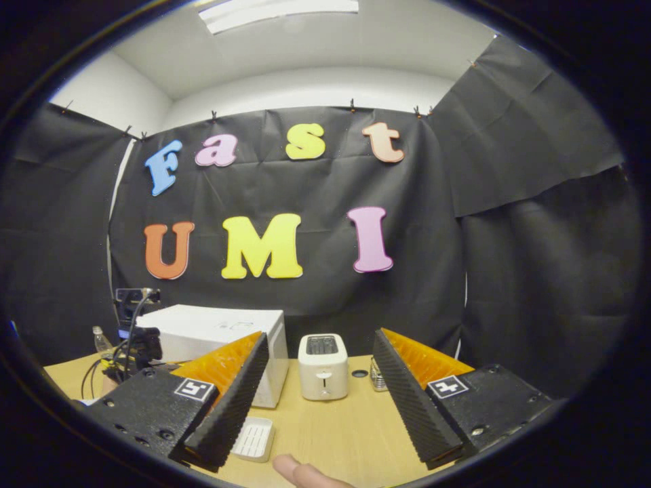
Input: Are the camera and point [245, 99] separated by more than 86 in?
Output: No.
Input: From the camera's point of view, which is nearer: point [377, 158] or point [475, 145]?
Output: Of the two, point [377, 158] and point [475, 145], the one nearest the camera is point [475, 145].
Input: How much distance lies between point [331, 298] and point [260, 143], point to point?
Output: The actual distance between point [331, 298] and point [260, 143] is close to 37.5 in.
Input: How far away from the viewer does point [304, 274] sit?
Output: Point [304, 274] sits 36.4 in from the camera.
Input: What distance is point [331, 298] from the camera at?
Output: The range from the camera to point [331, 298] is 35.9 in.
Input: How far is point [475, 145] to point [377, 158]?
Output: A straight line from point [475, 145] to point [377, 158] would be 20.3 in long.
Input: Roughly how far is point [454, 279] from point [245, 99] in the actual scene?
Output: The direct distance between point [454, 279] and point [245, 99] works out to 76.8 in.
